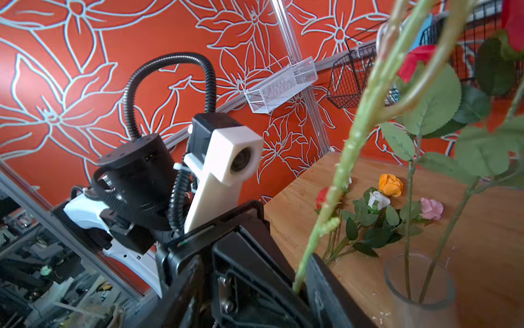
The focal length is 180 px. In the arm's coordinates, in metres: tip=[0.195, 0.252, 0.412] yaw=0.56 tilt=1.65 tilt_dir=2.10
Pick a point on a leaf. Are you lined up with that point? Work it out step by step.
Leaf: pixel (401, 144)
Where the gripper would land if lowered straight down: (276, 298)
Offset right in the picture ≈ 0.172 m
Offset up in the picture ≈ 0.150 m
Picture right, in the arm's axes = (cos(yaw), sin(yaw)) = (cos(0.56), sin(0.56)) = (0.847, 0.531)
Picture up, in the arm's axes = (-sin(yaw), cos(yaw)) = (-0.531, 0.847)
Move = offset right × picture right + offset up × picture up = 0.172 × (0.847, 0.531) + 0.150 × (-0.531, 0.847) = (0.066, 0.218) m
Target = tip + move = (0.195, 0.252) + (0.066, 0.218) = (0.261, 0.470) m
Distance to move = √(0.066² + 0.218²) = 0.228 m
Lined up (within 0.02 m)? 0.228 ≥ 0.02, so no
